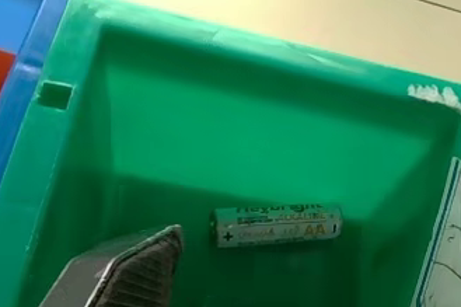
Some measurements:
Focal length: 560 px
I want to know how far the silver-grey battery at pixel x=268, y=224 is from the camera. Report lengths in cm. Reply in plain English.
The silver-grey battery at pixel x=268, y=224 lies at roughly 19.9 cm from the camera.

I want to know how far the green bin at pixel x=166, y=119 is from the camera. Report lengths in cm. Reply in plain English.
The green bin at pixel x=166, y=119 lies at roughly 16.8 cm from the camera.

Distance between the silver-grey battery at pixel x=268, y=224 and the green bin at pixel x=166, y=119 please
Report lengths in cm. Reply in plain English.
The distance separating the silver-grey battery at pixel x=268, y=224 and the green bin at pixel x=166, y=119 is roughly 5.4 cm.

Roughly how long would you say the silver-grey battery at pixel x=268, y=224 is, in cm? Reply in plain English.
The span of the silver-grey battery at pixel x=268, y=224 along its longest direction is 4.9 cm.

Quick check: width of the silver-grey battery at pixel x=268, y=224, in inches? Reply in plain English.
The width of the silver-grey battery at pixel x=268, y=224 is 0.5 in.

